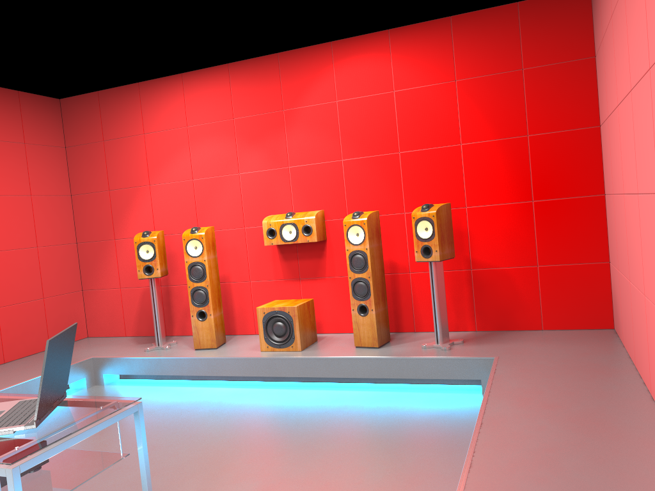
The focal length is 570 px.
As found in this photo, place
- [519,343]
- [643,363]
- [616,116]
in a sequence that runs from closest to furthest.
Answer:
[643,363] → [616,116] → [519,343]

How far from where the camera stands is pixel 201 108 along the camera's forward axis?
528 cm

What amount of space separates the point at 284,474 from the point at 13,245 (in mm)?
3745

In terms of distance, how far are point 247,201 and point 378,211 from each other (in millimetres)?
1376

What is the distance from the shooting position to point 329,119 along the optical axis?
191 inches

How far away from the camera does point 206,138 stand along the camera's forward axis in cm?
529

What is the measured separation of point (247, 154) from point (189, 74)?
966 millimetres

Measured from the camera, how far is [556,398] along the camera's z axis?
9.49 ft

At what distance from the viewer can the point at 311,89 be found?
16.0 feet

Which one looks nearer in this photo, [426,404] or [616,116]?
[616,116]

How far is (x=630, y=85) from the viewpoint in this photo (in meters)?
2.74

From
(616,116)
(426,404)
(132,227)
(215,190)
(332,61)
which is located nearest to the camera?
(616,116)

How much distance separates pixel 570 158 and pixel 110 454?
3645 millimetres

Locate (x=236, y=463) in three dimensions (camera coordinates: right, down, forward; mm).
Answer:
(-491, 1181, 3077)

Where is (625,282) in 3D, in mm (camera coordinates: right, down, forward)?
(1806, 223, 3441)

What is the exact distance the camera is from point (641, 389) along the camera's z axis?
2.92m

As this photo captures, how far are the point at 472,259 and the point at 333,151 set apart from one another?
1.47 m

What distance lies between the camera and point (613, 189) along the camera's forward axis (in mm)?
3654

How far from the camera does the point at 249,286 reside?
5.25 metres

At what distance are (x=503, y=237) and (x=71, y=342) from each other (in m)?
3.31

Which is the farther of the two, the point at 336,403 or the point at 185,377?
the point at 185,377

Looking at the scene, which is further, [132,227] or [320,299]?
[132,227]

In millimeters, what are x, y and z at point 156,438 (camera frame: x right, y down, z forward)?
(-1075, 1211, 3563)
